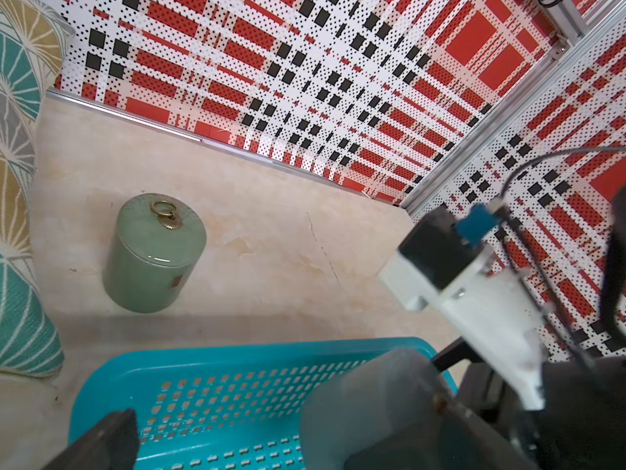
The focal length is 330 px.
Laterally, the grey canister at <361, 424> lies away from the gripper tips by 4.5 cm right.
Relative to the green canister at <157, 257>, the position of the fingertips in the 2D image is lower.
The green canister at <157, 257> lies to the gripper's left.
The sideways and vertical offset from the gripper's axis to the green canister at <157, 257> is 11.1 cm left and 5.3 cm down.
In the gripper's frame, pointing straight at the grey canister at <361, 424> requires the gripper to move down.
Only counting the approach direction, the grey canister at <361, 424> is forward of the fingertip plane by 6.8 cm.
